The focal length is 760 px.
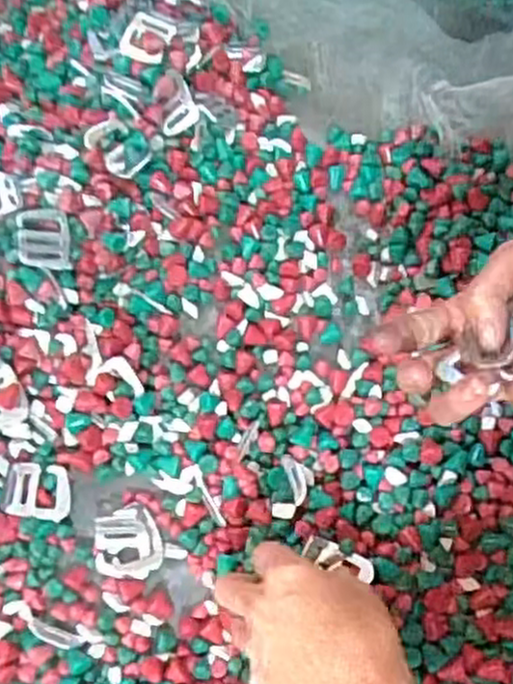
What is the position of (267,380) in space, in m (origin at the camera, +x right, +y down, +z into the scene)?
(0.008, 0.027, 0.515)

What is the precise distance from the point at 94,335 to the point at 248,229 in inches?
5.30

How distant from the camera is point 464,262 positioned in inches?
20.78

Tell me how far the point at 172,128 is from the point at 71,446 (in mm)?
243

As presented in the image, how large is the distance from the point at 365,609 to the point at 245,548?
0.427 ft

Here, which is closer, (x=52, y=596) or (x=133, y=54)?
(x=52, y=596)

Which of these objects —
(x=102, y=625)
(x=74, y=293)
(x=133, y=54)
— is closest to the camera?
(x=102, y=625)

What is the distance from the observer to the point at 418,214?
547mm

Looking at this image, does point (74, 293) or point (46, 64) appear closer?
point (74, 293)

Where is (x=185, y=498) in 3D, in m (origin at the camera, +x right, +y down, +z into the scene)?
(-0.046, 0.102, 0.492)

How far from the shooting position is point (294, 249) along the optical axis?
0.555 m

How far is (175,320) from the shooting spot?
0.539m

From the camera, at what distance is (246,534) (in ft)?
1.575

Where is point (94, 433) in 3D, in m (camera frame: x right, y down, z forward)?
(-0.106, 0.061, 0.505)

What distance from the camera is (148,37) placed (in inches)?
23.00

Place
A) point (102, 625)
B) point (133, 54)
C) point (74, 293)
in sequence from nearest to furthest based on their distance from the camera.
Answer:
point (102, 625) → point (74, 293) → point (133, 54)

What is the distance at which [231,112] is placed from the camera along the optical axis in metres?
0.590

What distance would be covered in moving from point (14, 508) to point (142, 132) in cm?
27.6

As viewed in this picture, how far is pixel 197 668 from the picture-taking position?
0.457 meters

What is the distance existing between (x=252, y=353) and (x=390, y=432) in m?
0.109

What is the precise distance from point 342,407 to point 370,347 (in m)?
0.049

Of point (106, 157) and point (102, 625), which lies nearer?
point (102, 625)

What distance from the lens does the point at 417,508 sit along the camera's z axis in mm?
467
